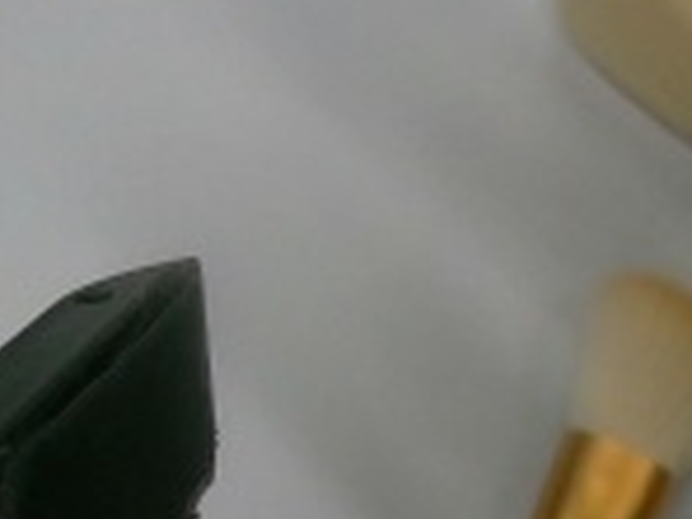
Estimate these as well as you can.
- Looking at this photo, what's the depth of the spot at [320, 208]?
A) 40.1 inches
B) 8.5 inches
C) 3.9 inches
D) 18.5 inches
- B
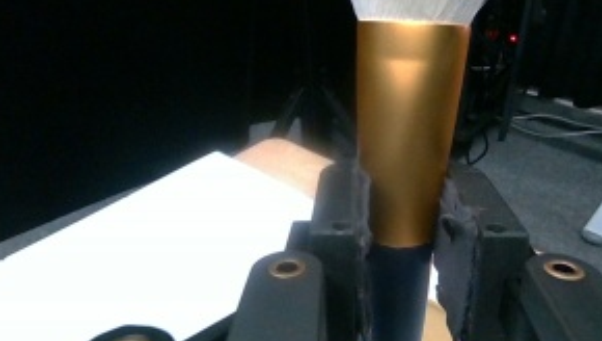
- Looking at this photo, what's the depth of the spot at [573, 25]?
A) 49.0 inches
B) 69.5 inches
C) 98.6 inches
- B
